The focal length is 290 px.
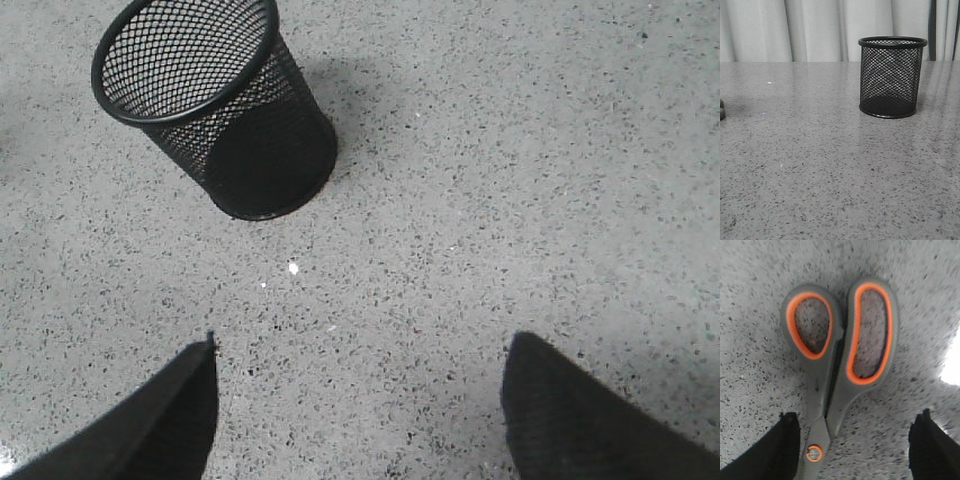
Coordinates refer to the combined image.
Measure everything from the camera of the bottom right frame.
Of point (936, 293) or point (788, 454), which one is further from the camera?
point (936, 293)

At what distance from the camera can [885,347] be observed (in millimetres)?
190

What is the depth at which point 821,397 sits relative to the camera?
19.0 cm

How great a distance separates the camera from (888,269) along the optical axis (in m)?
0.185

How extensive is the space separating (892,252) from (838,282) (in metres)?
0.040

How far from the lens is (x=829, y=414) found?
0.191 m

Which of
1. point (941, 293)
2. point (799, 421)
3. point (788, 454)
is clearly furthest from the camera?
point (799, 421)

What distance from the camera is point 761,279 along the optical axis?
20.2 centimetres

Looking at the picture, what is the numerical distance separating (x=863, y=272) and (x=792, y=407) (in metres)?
0.105

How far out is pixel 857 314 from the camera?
0.183m

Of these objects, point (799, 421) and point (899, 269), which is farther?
point (799, 421)

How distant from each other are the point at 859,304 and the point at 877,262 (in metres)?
0.031

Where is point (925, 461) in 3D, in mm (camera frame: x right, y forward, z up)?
(28, 96, -34)

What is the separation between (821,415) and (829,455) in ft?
0.104

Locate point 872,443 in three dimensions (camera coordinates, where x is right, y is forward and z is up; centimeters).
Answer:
(2.2, 19.6, -5.6)

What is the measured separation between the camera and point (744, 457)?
8.3 centimetres

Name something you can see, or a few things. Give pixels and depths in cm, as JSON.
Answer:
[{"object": "scissors", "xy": [844, 346], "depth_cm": 18.5}]

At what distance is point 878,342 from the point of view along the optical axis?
0.626 feet
